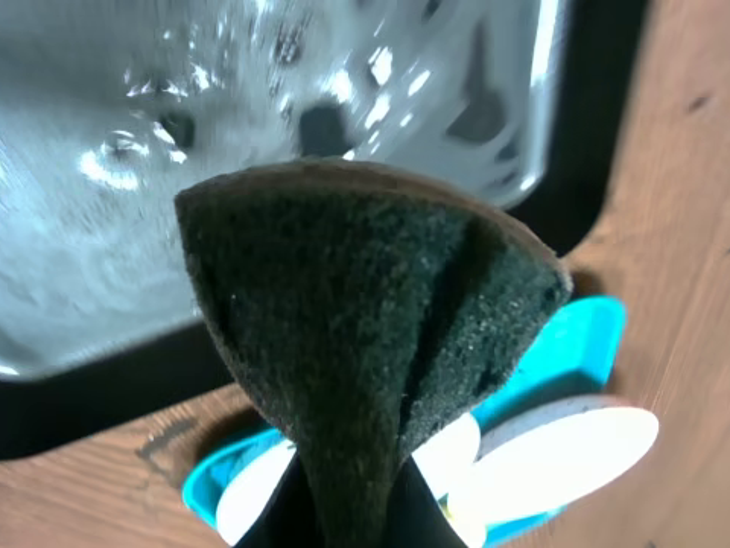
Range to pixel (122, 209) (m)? 0.172 m
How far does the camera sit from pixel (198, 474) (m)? 0.284 m
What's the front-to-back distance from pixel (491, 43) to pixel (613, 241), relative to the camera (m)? 0.115 m
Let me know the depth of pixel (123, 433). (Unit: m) 0.257 m
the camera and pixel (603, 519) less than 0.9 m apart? yes
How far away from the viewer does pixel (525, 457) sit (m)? 0.431 m
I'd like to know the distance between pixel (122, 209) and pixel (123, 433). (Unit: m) 0.144 m
